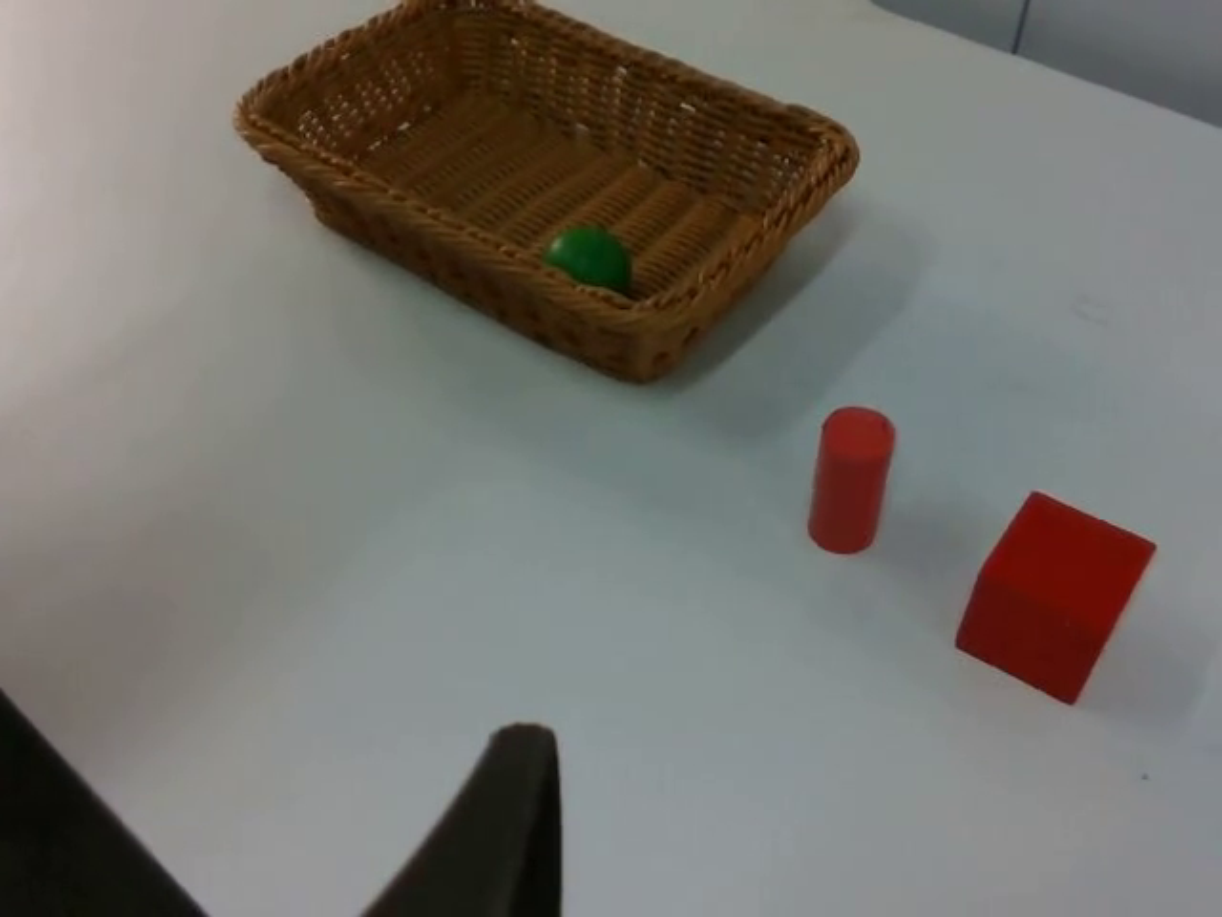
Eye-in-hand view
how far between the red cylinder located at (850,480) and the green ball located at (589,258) The estimated distance from the green ball located at (589,258) to the red cylinder located at (850,480) is 17.1 cm.
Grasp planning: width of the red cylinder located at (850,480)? A gripper closing on the red cylinder located at (850,480) needs an opening of about 2.8 cm.
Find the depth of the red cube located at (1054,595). The depth of the red cube located at (1054,595) is 40.5 cm.
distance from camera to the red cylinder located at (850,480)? The red cylinder located at (850,480) appears at a camera distance of 45.2 cm.
